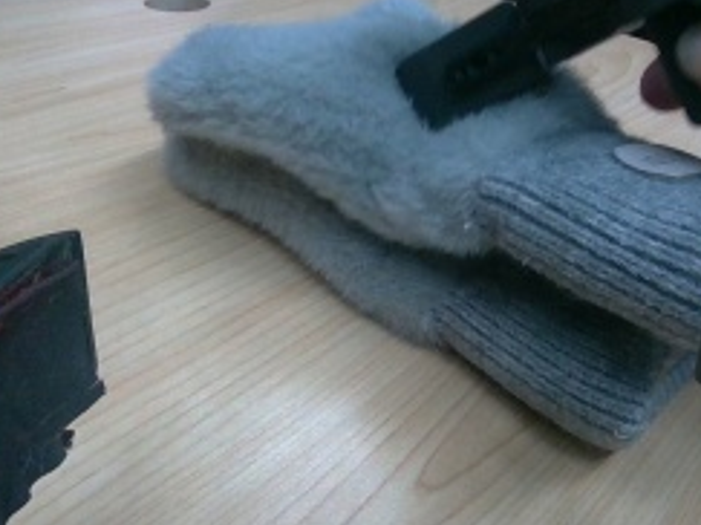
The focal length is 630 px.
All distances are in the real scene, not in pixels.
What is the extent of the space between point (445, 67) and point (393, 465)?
0.351 ft

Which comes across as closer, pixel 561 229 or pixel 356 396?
pixel 561 229

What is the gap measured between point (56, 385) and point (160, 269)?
0.146 metres

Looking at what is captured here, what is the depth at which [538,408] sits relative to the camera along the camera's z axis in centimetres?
17.2

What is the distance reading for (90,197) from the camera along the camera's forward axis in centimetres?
25.2

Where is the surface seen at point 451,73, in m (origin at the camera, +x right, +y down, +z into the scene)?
(0.027, -0.052, 0.170)

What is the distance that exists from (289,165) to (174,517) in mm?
107

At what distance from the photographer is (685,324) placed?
0.453 ft

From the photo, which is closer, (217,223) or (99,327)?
(99,327)

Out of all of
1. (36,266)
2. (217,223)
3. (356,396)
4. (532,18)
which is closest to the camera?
(36,266)

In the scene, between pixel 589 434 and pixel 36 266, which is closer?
pixel 36 266

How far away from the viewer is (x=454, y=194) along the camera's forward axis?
0.557ft

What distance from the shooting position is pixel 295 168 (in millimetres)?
200

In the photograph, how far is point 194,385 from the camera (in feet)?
0.592

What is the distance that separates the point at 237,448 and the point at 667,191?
123 mm

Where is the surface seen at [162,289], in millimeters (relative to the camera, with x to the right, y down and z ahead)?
(-63, 9, 211)

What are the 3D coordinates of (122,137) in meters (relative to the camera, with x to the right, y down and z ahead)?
(-0.109, -0.060, 0.294)

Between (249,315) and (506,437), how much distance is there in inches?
3.43

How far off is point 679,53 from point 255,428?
0.458ft

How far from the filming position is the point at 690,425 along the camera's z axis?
0.183 meters

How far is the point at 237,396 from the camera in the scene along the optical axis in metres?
0.179

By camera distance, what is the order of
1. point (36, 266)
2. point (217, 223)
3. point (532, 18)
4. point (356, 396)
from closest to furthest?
point (36, 266), point (532, 18), point (356, 396), point (217, 223)

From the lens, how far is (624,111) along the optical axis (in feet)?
1.207
